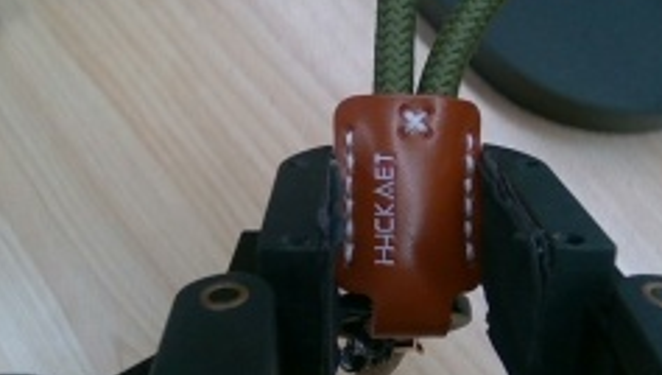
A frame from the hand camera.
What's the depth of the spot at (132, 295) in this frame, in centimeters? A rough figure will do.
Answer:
The spot at (132, 295) appears at a camera distance of 25 cm.
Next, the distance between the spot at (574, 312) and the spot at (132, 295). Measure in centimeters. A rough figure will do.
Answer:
The 3D distance between the spot at (574, 312) and the spot at (132, 295) comes to 21 cm.
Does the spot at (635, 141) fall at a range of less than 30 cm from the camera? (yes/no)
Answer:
Yes.
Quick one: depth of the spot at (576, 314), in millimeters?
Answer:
The camera is separated from the spot at (576, 314) by 74 mm.
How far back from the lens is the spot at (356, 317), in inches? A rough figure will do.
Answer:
The spot at (356, 317) lies at roughly 4 in from the camera.
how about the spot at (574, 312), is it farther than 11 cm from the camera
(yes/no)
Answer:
No.
